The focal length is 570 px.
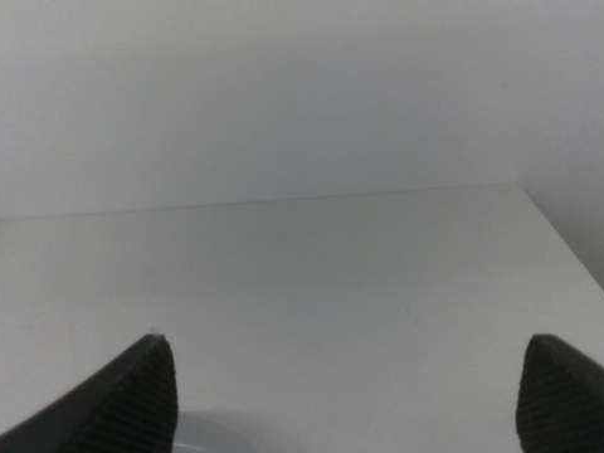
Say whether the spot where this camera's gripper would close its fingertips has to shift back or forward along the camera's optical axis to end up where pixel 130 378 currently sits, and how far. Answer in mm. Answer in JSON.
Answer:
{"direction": "back", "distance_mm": 23}

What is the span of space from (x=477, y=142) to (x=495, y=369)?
314mm

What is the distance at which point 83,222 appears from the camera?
0.648 m

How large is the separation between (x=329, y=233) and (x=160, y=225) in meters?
0.189

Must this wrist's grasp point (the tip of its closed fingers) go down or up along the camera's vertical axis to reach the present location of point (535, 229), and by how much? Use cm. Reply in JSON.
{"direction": "up", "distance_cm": 3.0}

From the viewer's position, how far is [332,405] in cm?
35.8

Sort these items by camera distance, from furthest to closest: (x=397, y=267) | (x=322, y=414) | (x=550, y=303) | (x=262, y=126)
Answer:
(x=262, y=126), (x=397, y=267), (x=550, y=303), (x=322, y=414)

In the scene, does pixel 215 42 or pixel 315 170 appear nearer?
pixel 215 42

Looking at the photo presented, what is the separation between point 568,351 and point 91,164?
0.602 metres

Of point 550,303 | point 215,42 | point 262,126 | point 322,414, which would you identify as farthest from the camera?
point 262,126

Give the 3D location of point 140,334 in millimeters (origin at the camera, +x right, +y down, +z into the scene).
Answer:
(-126, 84, 445)

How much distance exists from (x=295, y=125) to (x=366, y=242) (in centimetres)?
15.4

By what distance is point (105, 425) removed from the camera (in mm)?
85

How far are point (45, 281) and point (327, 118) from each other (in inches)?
12.68

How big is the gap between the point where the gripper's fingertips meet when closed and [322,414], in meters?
0.248

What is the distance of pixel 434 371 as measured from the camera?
1.240ft

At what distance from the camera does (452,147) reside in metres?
0.624

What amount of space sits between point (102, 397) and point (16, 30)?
581mm

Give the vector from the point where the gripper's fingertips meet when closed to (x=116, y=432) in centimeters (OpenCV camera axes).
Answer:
(-3.8, 0.0, -2.9)

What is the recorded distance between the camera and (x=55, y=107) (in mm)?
602

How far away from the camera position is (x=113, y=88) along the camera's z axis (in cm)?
59.3

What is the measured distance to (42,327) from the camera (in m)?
0.466

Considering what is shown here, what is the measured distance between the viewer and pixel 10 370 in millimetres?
417

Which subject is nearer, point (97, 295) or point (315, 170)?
point (97, 295)

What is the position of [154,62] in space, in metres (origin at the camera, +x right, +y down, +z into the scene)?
(-0.150, -0.166, 0.581)

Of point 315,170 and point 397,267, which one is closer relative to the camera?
point 397,267

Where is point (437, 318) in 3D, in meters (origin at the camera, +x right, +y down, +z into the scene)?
(0.103, 0.070, 0.430)
